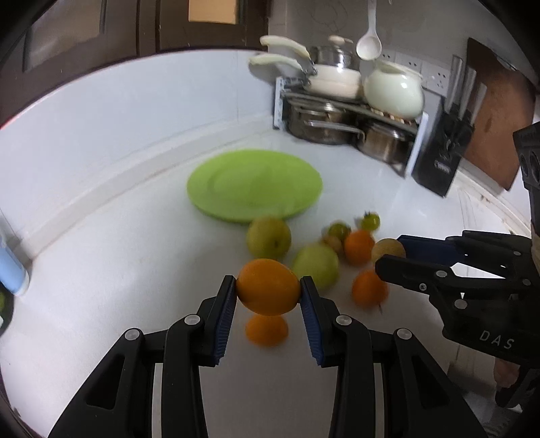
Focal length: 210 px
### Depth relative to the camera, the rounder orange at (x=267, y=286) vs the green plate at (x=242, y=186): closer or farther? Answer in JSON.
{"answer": "closer"}

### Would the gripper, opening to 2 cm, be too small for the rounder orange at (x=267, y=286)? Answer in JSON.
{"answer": true}

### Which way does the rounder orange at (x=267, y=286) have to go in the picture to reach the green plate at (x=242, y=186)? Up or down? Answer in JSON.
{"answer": "up"}

